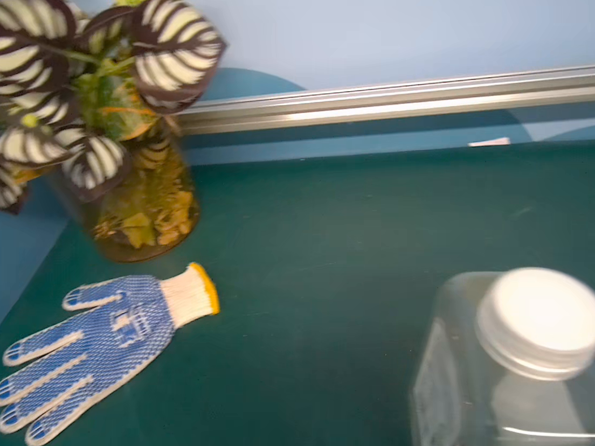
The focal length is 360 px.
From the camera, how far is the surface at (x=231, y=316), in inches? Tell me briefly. The camera sees the surface at (x=231, y=316) at a depth of 13 inches.
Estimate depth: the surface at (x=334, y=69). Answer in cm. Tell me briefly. The surface at (x=334, y=69) lies at roughly 49 centimetres from the camera.
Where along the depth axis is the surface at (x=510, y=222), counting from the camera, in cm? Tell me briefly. From the viewpoint of this photo, the surface at (x=510, y=222) is 38 centimetres away.
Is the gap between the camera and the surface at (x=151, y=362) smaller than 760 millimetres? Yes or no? yes
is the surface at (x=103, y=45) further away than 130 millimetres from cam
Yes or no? yes
